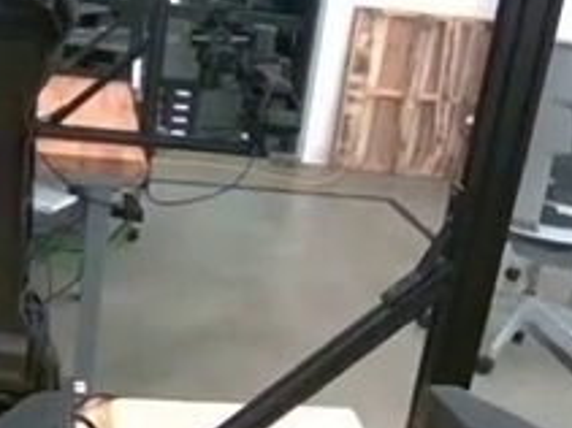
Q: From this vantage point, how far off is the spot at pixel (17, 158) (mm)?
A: Roughly 568 millimetres from the viewpoint.
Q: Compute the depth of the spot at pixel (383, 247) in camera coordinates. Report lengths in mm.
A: Depth: 4342 millimetres.
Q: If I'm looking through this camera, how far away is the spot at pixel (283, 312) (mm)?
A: Approximately 3355 millimetres.
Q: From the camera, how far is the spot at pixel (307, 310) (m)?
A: 3.425 metres or so.
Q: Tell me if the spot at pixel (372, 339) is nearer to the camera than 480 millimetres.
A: no
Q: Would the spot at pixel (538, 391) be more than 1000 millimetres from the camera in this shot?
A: yes
